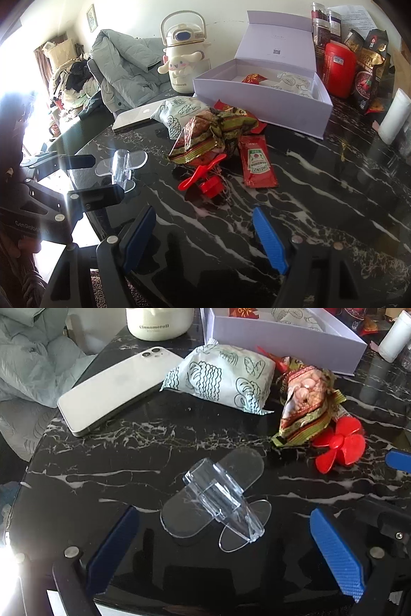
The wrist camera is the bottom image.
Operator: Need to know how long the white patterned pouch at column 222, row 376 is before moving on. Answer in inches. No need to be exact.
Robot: My estimate is 3 in.
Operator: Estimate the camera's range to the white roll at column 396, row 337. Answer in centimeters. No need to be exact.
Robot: Approximately 33 cm.
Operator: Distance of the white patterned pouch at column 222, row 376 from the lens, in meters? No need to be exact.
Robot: It's about 0.17 m away.
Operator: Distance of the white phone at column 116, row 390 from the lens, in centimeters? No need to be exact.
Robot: I'd say 19 cm.
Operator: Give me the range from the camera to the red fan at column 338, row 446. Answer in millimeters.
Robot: Roughly 154 mm.
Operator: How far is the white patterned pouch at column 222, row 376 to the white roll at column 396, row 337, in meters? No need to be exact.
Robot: Close to 0.46 m.
